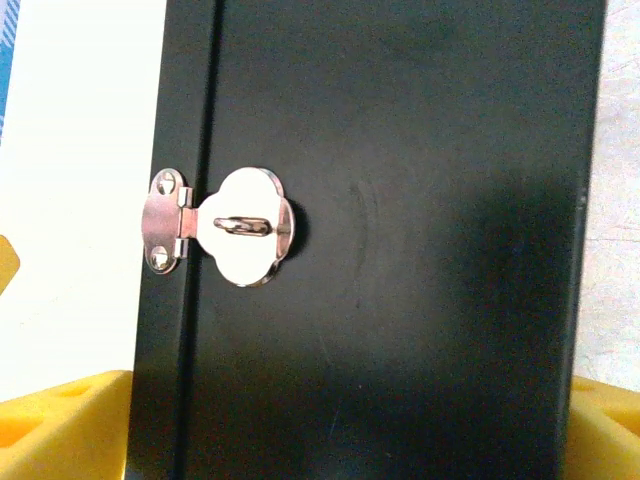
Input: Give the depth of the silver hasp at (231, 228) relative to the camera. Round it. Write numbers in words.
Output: three inches
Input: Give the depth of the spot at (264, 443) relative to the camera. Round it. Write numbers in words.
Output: three inches
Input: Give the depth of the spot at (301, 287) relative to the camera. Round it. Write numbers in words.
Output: three inches
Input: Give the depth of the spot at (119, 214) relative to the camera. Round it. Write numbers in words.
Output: fourteen inches
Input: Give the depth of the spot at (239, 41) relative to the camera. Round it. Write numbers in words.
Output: three inches
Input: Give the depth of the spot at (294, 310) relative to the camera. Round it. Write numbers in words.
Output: three inches
